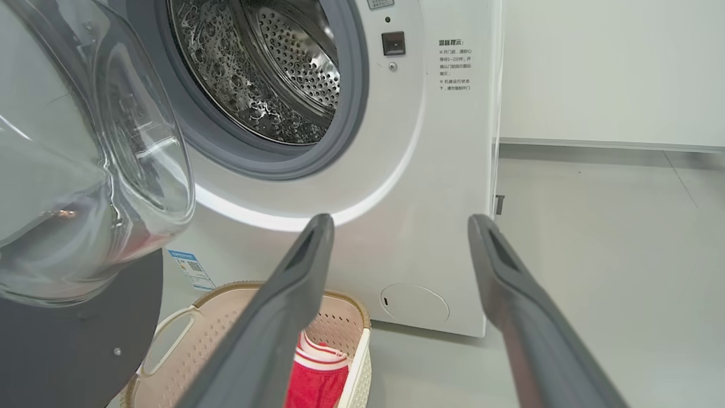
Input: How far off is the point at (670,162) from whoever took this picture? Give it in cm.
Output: Somewhere near 81.1cm.
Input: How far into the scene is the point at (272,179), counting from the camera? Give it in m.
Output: About 0.451m.
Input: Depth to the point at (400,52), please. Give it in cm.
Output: It's 31.6cm away.
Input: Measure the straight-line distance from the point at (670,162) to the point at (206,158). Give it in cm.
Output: 104.5cm or so.
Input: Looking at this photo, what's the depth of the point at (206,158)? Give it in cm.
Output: The point at (206,158) sits about 46.9cm away.
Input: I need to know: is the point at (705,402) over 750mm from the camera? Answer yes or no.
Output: No
